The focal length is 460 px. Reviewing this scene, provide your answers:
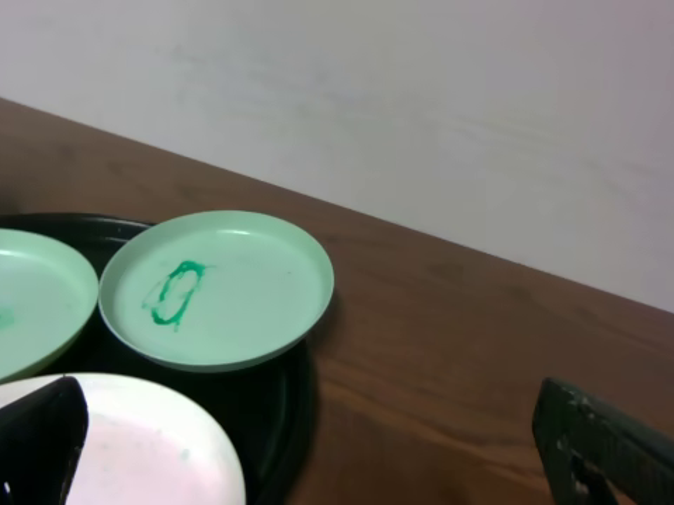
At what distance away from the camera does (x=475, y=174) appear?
1.858ft

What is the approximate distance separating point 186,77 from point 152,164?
12.8 cm

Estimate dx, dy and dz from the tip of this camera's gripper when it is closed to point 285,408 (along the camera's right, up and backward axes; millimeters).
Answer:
(-27, -70, -207)

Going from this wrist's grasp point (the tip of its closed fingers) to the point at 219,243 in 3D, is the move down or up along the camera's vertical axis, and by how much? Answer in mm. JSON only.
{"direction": "up", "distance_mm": 43}

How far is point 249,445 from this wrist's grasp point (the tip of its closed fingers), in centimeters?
20.2

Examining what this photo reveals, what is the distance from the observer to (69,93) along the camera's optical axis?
2.202 feet

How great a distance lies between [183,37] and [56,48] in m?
0.223

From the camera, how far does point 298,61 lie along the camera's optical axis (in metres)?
0.562

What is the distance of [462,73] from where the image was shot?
0.524m

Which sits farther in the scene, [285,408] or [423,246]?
[423,246]

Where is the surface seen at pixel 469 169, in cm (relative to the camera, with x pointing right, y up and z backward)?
(16.0, 10.1, -56.5)

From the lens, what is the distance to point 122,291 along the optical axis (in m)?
0.346

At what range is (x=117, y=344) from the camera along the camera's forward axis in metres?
0.315

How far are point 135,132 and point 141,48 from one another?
0.122m

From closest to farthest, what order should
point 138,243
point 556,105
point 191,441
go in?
point 191,441, point 138,243, point 556,105

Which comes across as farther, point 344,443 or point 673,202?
point 673,202

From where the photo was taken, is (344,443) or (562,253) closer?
(344,443)

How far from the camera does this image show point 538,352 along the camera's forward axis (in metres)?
0.435

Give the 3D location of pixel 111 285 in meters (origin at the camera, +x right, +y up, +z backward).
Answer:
(-0.175, -0.026, -0.340)

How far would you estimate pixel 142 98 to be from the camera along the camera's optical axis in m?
0.640

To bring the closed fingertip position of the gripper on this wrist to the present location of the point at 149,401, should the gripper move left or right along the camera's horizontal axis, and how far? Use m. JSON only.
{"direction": "left", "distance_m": 0.102}

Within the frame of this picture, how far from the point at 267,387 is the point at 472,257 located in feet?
1.159

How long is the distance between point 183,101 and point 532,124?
0.452 meters

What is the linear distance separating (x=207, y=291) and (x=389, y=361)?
160mm

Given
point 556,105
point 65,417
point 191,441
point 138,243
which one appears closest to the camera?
point 65,417

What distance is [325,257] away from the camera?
39.0 cm

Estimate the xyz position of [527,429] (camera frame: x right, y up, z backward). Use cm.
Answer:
(14.0, -13.2, -34.8)
